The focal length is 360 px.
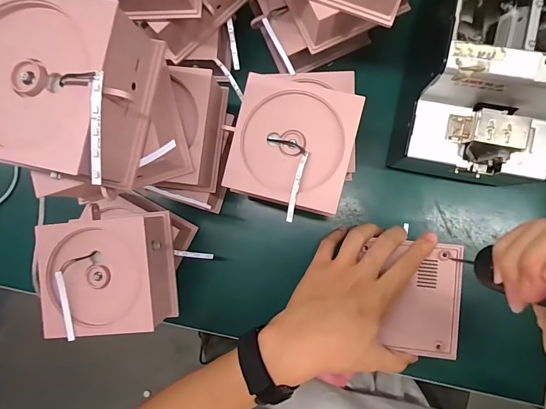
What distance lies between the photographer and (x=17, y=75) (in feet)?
0.707

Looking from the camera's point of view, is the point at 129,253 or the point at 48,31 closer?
the point at 48,31

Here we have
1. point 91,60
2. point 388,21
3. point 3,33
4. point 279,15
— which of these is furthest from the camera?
point 279,15

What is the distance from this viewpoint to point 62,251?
0.328 meters

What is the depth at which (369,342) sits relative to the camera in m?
0.317

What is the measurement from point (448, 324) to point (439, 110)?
20.4cm

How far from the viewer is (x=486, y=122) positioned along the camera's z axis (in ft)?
0.998

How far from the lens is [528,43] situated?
276 mm

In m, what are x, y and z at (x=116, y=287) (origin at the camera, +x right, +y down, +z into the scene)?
(-0.142, 0.075, 0.324)

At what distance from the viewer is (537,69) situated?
0.853 feet

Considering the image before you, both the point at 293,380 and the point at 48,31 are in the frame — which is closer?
the point at 48,31

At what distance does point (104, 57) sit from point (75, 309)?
9.05 inches

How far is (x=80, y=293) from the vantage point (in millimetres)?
328

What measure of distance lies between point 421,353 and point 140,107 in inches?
13.04

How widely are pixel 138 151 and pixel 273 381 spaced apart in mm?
221

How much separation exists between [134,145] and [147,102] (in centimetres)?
3.3

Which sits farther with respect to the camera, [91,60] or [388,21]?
[388,21]

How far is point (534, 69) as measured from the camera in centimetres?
26.0

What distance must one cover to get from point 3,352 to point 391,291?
1.252m

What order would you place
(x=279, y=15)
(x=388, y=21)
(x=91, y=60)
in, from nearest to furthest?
1. (x=91, y=60)
2. (x=388, y=21)
3. (x=279, y=15)

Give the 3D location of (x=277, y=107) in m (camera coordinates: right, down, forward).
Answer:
(0.004, -0.086, 0.317)

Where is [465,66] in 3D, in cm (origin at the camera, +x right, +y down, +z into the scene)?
(14.4, -10.3, 26.7)

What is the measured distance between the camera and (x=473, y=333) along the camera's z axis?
0.396 metres
